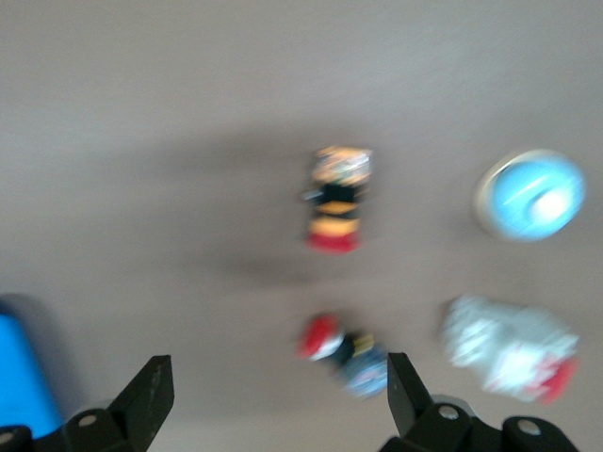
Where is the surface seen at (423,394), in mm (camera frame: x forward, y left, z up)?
(116, -38, -53)

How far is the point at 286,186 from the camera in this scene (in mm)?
296

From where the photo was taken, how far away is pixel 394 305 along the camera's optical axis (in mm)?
320

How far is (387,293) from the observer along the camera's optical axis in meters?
0.317

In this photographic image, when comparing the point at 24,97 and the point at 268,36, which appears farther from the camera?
the point at 24,97

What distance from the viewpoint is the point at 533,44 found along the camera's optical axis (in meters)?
0.253

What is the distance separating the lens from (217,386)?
0.361 meters

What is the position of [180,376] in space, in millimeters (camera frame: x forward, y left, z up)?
(360, 122, -148)

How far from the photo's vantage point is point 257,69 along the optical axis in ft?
0.890

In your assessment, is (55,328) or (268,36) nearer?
(268,36)

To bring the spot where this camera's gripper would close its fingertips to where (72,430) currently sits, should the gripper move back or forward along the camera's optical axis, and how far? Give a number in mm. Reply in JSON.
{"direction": "back", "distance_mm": 65}

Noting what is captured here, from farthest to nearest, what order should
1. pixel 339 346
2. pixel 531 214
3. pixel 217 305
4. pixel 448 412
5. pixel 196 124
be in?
pixel 217 305 > pixel 339 346 > pixel 196 124 > pixel 531 214 > pixel 448 412

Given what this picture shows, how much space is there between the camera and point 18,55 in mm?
282

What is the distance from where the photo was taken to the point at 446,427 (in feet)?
0.319

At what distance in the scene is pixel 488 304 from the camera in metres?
0.310

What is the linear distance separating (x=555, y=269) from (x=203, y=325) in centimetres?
31.1

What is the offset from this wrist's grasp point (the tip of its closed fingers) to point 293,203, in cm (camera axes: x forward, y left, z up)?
(13.6, -0.2, 7.9)

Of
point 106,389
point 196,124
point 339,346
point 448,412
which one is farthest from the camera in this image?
point 106,389

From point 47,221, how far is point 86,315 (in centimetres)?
9.6

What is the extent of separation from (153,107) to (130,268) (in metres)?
0.144

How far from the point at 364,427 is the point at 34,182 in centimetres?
38.3

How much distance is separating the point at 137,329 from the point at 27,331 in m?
0.114

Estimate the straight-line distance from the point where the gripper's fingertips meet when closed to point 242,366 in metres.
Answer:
0.208

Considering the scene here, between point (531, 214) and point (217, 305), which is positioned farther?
point (217, 305)

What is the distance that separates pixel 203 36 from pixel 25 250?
252 mm

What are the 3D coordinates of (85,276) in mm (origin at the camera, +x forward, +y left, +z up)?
(335, 202, -45)

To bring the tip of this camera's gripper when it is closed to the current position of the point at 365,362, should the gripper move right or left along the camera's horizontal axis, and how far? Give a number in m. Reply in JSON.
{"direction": "right", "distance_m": 0.063}
